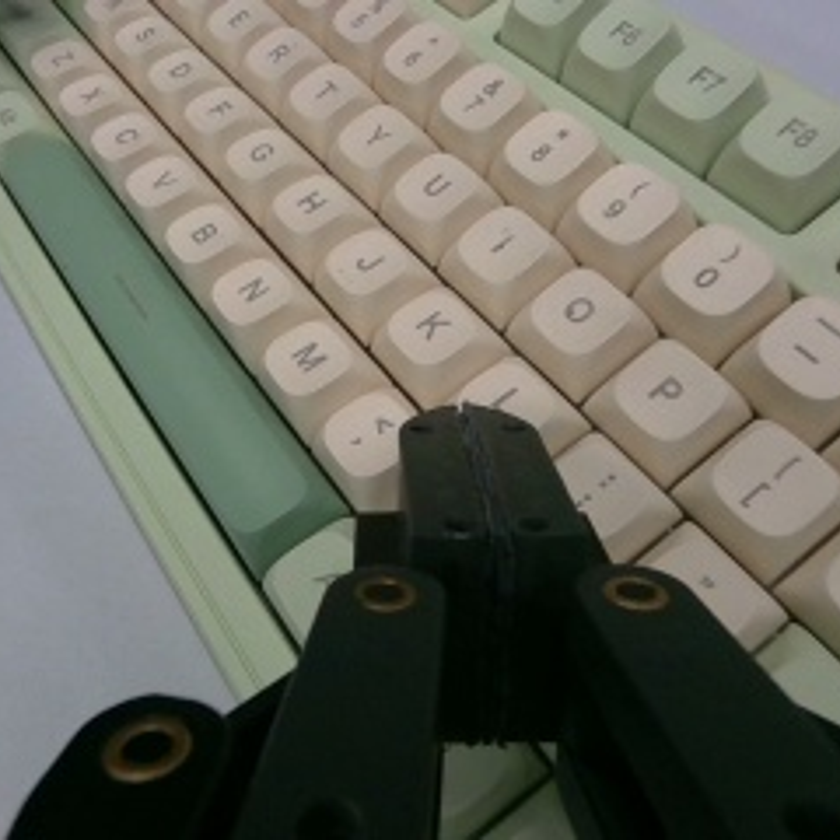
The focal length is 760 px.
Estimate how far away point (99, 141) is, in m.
0.164
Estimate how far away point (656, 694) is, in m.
0.054
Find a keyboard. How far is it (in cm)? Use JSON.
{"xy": [348, 215], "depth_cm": 14.1}
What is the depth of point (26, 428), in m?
0.166
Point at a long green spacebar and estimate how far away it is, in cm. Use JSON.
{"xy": [267, 495], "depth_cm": 11.8}
